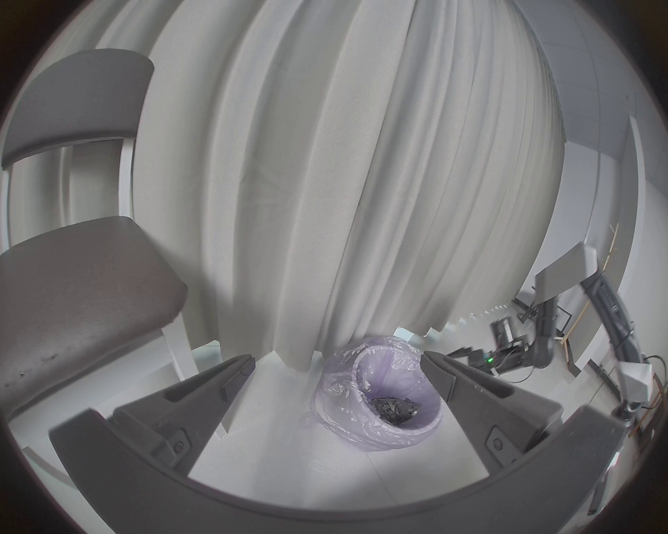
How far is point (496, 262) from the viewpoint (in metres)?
0.859

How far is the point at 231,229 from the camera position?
0.280m

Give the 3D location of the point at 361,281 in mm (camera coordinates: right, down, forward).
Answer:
(71, 37, 454)

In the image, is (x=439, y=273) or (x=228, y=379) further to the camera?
(x=439, y=273)

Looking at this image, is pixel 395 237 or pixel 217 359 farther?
pixel 217 359

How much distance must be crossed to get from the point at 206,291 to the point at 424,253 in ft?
2.290

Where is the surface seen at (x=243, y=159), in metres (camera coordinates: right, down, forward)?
(-0.138, -0.165, 0.234)

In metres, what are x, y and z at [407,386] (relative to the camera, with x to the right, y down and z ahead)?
(0.197, 0.320, 0.405)

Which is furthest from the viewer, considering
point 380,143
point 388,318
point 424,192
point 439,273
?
point 439,273

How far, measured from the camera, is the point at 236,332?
0.389 metres

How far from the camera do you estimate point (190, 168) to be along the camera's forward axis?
0.274m

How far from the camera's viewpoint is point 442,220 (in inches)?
21.50

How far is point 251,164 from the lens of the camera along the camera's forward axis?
0.250 meters

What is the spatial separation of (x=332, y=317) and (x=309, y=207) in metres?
0.343

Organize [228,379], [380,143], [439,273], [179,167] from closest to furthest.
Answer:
[228,379] < [179,167] < [380,143] < [439,273]

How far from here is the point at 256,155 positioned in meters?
0.249

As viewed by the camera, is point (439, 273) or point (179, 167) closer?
point (179, 167)

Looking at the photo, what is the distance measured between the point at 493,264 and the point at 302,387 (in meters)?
1.180

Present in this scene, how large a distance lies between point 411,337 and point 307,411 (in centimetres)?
66.7

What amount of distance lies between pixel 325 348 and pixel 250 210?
507 mm

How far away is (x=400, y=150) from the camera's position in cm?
33.3

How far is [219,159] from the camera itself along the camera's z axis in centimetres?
25.3

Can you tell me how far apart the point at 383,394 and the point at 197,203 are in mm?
679
